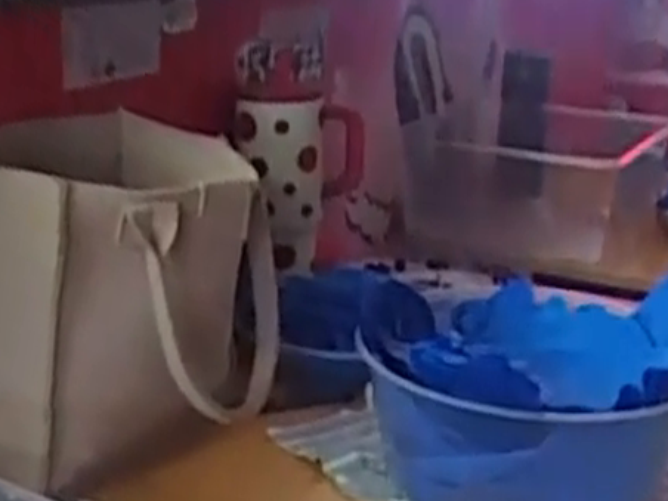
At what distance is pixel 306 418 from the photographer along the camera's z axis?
0.877m

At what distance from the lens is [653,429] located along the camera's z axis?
2.255 ft

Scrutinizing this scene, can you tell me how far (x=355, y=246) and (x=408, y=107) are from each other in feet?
0.840

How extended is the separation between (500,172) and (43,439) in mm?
937

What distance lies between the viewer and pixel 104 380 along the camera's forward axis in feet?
2.398

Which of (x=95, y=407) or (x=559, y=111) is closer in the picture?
(x=95, y=407)

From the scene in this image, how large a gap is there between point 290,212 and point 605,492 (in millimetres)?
473

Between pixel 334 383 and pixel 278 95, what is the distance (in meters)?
0.324

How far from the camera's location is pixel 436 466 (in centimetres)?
71.6

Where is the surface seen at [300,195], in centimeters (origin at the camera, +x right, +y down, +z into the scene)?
(-3.2, -5.2, 108.4)

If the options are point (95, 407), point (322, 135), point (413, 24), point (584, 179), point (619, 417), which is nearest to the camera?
point (619, 417)

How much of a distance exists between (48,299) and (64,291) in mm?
11

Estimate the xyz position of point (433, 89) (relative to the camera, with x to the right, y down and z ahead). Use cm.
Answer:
(13.3, -21.6, 152.1)

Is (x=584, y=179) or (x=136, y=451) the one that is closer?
(x=136, y=451)

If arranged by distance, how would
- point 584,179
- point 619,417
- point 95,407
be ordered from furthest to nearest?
point 584,179
point 95,407
point 619,417

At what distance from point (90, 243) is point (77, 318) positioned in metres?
0.051

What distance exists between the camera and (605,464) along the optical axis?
26.99 inches

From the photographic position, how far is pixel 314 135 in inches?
42.54

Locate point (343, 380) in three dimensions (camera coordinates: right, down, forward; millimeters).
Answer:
(8, 103, 894)

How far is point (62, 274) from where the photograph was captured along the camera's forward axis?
70.4cm

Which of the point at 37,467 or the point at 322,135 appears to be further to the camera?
the point at 322,135

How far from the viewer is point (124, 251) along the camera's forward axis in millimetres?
712

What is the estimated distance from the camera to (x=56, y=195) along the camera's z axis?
0.688 metres
